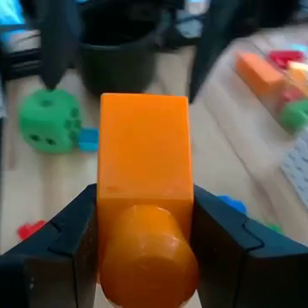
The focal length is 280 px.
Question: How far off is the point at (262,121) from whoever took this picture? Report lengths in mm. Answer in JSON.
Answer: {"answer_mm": 500}

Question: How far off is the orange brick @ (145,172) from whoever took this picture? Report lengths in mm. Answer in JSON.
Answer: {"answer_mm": 89}

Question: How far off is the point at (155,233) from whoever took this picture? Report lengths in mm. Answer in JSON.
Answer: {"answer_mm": 72}

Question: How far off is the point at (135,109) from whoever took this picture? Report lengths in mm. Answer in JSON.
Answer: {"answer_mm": 96}

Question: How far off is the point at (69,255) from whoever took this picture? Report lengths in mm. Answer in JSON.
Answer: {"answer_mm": 57}

